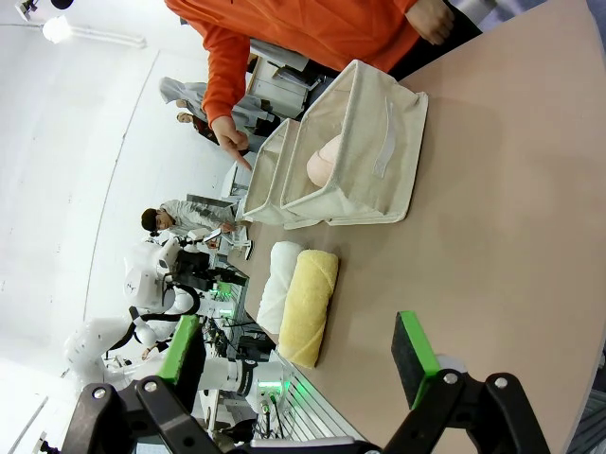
the yellow towel measured width (centimeters)	8
the yellow towel longest visible dimension (centimeters)	21
